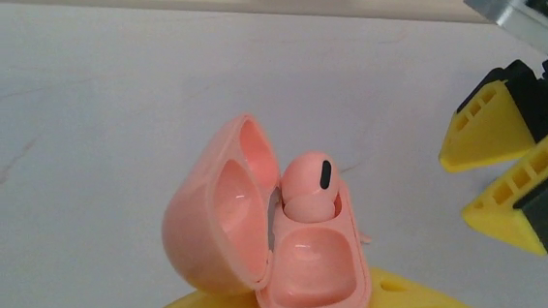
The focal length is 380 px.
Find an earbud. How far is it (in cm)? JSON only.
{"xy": [311, 180], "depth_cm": 9.5}
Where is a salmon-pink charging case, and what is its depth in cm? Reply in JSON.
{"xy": [311, 284], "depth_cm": 7.3}
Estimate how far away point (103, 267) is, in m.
0.242
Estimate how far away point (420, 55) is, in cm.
52.8
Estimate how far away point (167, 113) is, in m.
0.351
